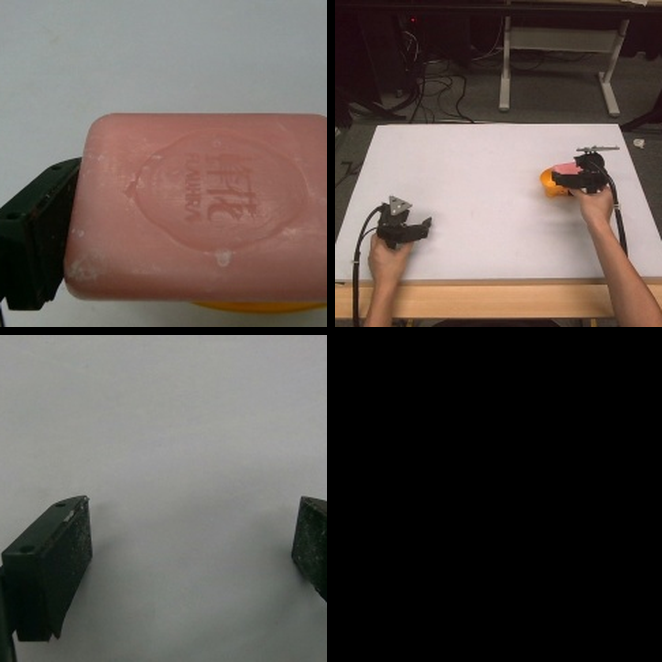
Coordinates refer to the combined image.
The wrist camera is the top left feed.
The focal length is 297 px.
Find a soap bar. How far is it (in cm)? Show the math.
Position in the image: (220, 204)
Edges: (220, 300), (221, 115)
Size in the image = sqrt((221 - 220)^2 + (300 - 115)^2) = 185 px
Real size: about 4.9 cm
Depth = focal length * real size / size in the image = 297 * 4.9 / 185 = 7.9 cm
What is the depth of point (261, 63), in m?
0.222
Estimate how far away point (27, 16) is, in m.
0.296
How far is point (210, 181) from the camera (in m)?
0.076
